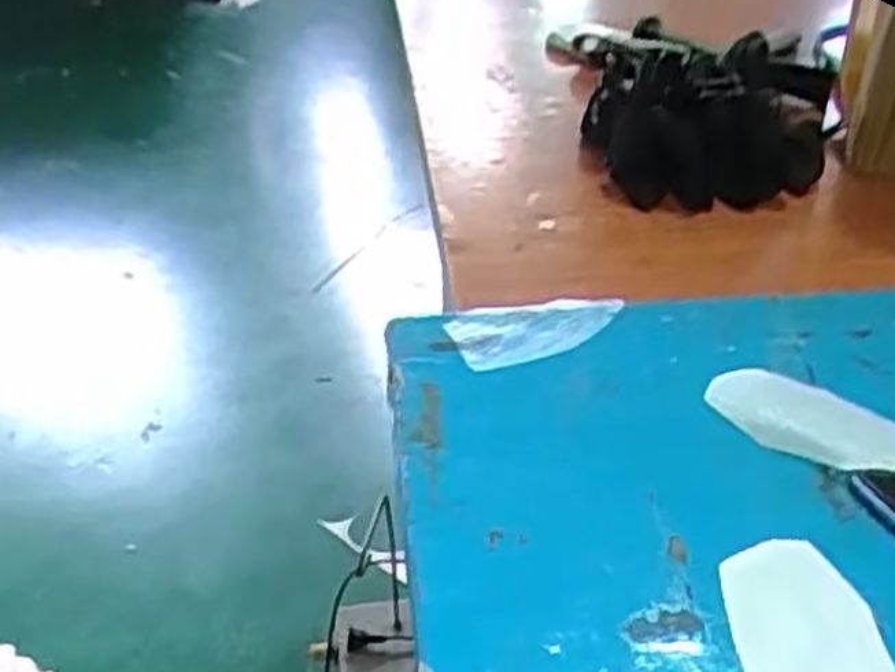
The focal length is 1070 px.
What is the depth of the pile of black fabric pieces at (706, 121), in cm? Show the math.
Opposite edges: (580, 133), (825, 133)
Real size ≈ 16.3 cm
Size in the image = 825 - 580 = 245 px
Distance = focal length × real size / size in the image = 1070 × 16.3 / 245 = 71.2 cm
